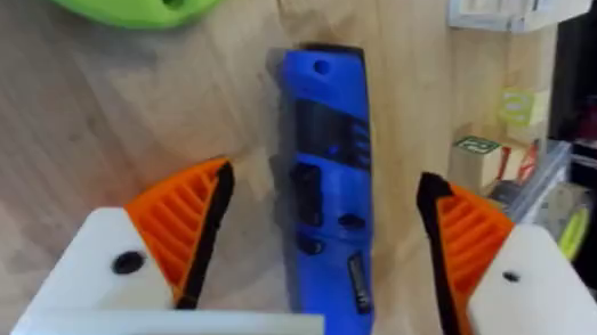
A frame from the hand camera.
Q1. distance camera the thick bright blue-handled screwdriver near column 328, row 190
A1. Approximately 20.5 cm.

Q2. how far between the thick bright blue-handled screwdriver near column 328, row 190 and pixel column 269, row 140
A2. Approximately 4.0 cm.

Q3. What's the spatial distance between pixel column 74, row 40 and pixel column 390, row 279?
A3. Approximately 28.3 cm.

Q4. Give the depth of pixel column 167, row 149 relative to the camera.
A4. Approximately 18.2 cm.

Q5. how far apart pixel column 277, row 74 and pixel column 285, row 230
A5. Approximately 9.2 cm.

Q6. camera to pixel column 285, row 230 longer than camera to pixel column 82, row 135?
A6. Yep.

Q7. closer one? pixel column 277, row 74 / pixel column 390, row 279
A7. Pixel column 277, row 74.

